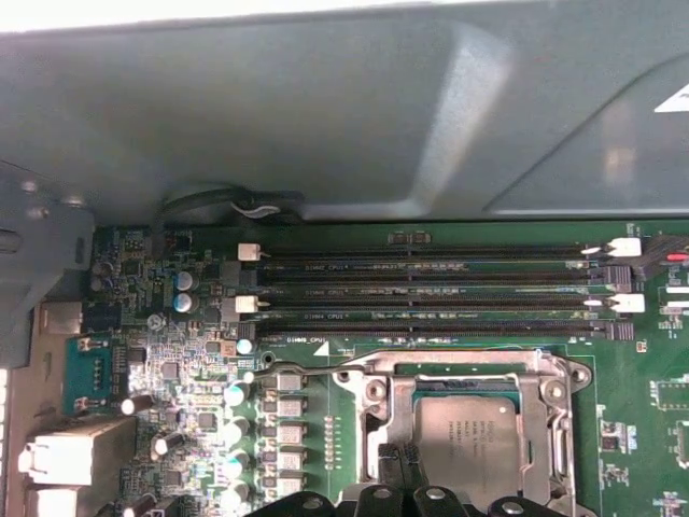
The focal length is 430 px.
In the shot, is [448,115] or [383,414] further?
[383,414]

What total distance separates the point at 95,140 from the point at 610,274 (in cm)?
16.6

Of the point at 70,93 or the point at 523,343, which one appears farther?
the point at 523,343

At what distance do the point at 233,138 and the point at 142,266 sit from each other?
0.362 feet

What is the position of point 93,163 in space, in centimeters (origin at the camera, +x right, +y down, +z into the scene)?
(-6.6, -2.6, 11.1)

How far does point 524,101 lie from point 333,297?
11.7 cm

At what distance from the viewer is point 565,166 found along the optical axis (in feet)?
0.369

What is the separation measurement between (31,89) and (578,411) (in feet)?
0.644

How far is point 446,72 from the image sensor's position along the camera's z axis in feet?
0.230

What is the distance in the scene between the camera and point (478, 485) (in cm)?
16.0

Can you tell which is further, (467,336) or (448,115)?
(467,336)

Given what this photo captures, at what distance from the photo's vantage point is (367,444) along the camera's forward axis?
0.546 feet

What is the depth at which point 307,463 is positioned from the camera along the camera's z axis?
0.568 ft

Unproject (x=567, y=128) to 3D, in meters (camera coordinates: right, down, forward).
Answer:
(0.045, -0.027, 0.085)

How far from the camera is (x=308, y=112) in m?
0.087

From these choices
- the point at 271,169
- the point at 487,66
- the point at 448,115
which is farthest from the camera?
the point at 271,169

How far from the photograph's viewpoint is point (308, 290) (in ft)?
0.584

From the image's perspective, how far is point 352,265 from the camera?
178 mm

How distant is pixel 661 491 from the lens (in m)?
0.163

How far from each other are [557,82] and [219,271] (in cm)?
14.9

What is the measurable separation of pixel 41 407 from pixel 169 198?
0.096m

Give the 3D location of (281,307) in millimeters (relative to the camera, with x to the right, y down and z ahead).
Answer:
(-26, 18, 177)

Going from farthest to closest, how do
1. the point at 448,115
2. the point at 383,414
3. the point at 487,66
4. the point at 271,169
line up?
1. the point at 383,414
2. the point at 271,169
3. the point at 448,115
4. the point at 487,66
